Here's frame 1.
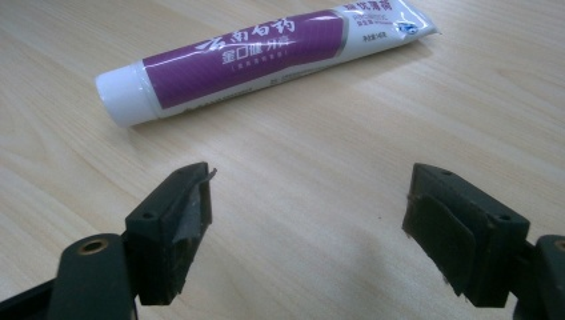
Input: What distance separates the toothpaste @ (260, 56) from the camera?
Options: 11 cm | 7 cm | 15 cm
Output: 15 cm
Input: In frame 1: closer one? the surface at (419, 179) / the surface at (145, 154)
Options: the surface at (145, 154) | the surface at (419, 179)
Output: the surface at (419, 179)
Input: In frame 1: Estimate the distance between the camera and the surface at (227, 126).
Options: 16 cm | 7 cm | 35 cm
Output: 16 cm
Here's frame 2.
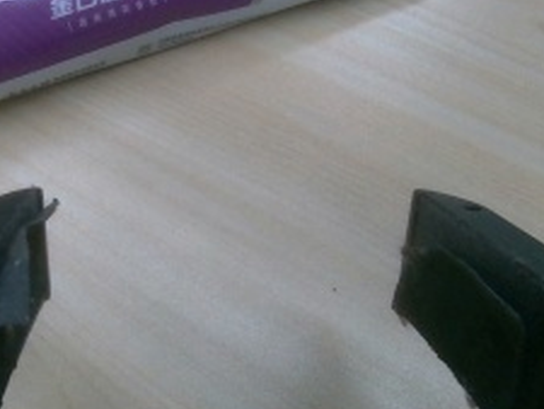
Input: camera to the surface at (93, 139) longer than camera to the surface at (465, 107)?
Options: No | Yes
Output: No
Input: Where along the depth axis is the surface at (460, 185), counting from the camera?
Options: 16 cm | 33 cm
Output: 16 cm
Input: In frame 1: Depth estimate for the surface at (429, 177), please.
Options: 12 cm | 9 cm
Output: 9 cm
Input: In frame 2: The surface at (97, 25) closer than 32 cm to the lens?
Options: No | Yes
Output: Yes
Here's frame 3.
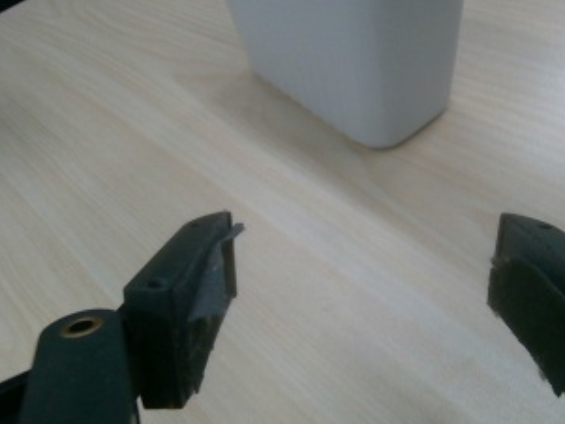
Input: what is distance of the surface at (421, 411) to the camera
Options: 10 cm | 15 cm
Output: 15 cm
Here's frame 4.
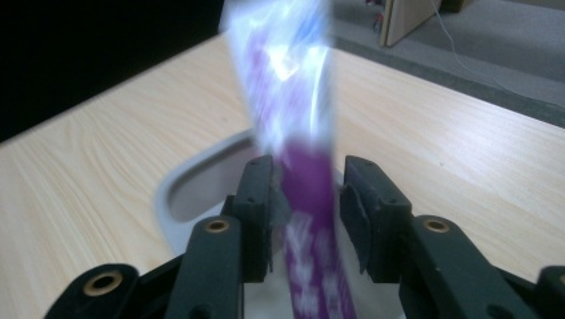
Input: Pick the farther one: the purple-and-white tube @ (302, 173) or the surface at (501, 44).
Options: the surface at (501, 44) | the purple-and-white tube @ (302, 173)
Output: the surface at (501, 44)
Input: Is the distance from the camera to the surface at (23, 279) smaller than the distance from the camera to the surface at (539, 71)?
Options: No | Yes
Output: Yes
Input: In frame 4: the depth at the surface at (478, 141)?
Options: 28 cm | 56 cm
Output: 28 cm
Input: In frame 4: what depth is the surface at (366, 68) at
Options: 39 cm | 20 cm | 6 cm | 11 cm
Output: 39 cm
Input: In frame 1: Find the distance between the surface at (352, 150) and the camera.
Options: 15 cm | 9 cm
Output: 15 cm
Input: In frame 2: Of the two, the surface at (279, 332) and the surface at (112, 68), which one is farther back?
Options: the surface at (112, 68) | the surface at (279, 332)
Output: the surface at (112, 68)
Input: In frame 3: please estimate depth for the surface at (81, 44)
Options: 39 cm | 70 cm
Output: 39 cm
